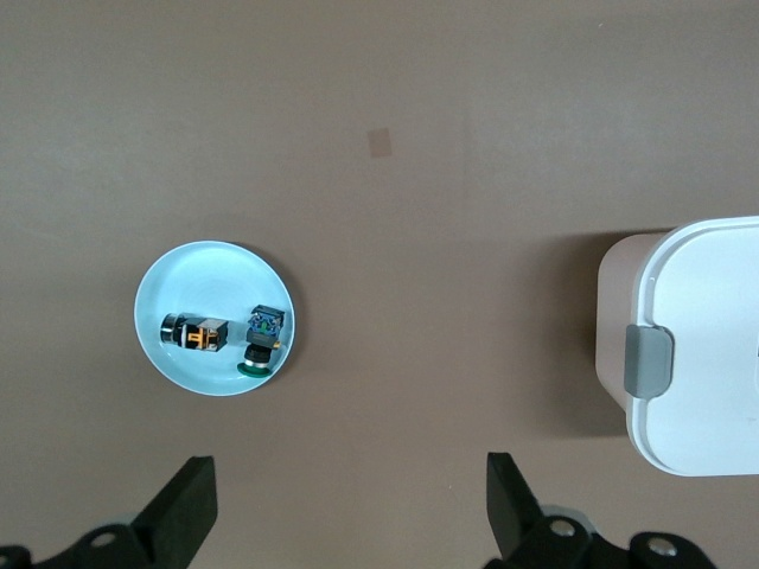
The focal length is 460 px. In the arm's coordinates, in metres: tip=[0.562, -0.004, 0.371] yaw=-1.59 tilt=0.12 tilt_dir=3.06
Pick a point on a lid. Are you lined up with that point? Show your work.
Lid: at (691, 355)
Going straight down, the gripper lands at: (376, 275)
Error right in the picture ≈ 0.274 m
Error up in the picture ≈ -0.047 m
Picture right, in the arm's axes = (cos(yaw), sin(yaw)) = (cos(-1.59), sin(-1.59)) = (-0.019, -1.000)
Picture up, in the arm's axes = (-sin(yaw), cos(yaw)) = (1.000, -0.019)
Move = error right × picture right + error up × picture up = 0.274 × (-0.019, -1.000) + (-0.047) × (1.000, -0.019) = (-0.052, -0.273) m
Goal = tip + move = (0.562, -0.004) + (-0.052, -0.273) = (0.510, -0.277) m
Distance to move = √((-0.052)² + (-0.273)²) = 0.278 m
Lined up (within 0.02 m)? 0.278 ≥ 0.02, so no
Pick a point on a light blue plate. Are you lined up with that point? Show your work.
Light blue plate: at (215, 279)
Going straight down, the gripper lands at: (376, 275)
Error right in the picture ≈ -0.189 m
Error up in the picture ≈ -0.001 m
Picture right, in the arm's axes = (cos(yaw), sin(yaw)) = (cos(-1.59), sin(-1.59)) = (-0.019, -1.000)
Picture up, in the arm's axes = (-sin(yaw), cos(yaw)) = (1.000, -0.019)
Move = error right × picture right + error up × picture up = -0.189 × (-0.019, -1.000) + (-0.001) × (1.000, -0.019) = (0.003, 0.189) m
Goal = tip + move = (0.562, -0.004) + (0.003, 0.189) = (0.565, 0.185) m
Distance to move = √(0.003² + 0.189²) = 0.189 m
Lined up (within 0.02 m)? 0.189 ≥ 0.02, so no
